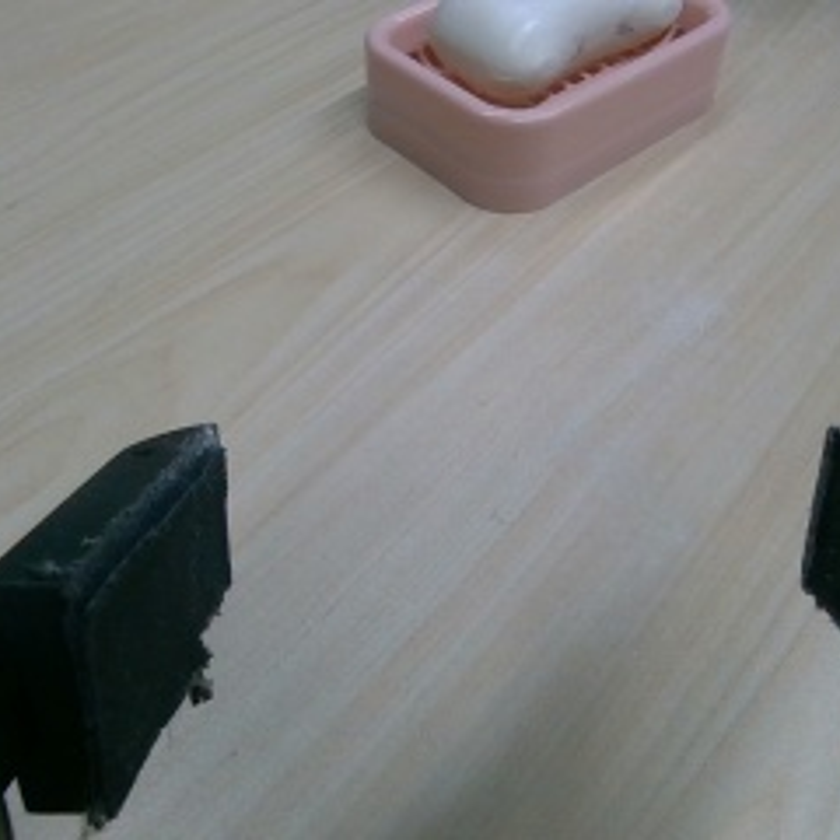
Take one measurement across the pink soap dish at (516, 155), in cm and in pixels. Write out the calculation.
Real size ≈ 12.9 cm
Edge pixels: (369, 106), (708, 106)
Size in the image = 708 - 369 = 339 px
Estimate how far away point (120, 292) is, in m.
0.23
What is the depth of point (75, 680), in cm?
6.5
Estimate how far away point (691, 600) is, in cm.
18.0
